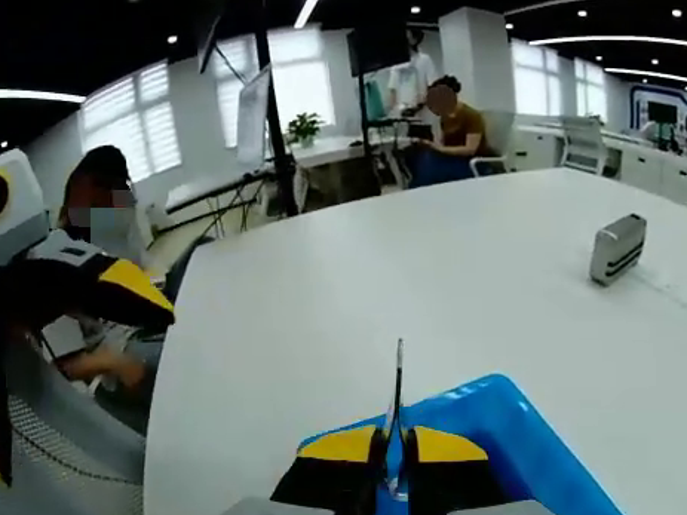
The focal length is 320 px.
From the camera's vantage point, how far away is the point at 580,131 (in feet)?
6.189

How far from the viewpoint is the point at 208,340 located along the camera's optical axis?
1.065ft

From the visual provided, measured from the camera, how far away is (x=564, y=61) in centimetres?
374.1

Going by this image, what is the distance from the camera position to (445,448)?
3.05 inches

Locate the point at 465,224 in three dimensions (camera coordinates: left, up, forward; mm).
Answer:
(-201, 56, 494)

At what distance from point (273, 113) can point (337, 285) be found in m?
0.579

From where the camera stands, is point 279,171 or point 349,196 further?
point 349,196

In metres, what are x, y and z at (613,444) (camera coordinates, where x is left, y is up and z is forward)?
(-0.175, -0.125, 0.121)

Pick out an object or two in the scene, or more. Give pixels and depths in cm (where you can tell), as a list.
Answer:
- tweezers (396, 383)
- container (566, 478): 9.2 cm

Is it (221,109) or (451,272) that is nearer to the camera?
(451,272)

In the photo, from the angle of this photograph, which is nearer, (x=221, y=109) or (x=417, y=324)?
(x=417, y=324)

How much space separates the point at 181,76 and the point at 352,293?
4.313 metres

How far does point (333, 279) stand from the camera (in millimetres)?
400

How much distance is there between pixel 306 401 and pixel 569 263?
1.164ft

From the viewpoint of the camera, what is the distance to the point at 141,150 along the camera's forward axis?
11.096ft

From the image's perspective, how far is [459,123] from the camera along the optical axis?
1.752 m

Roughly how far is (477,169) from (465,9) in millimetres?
2533

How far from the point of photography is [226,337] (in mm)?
324
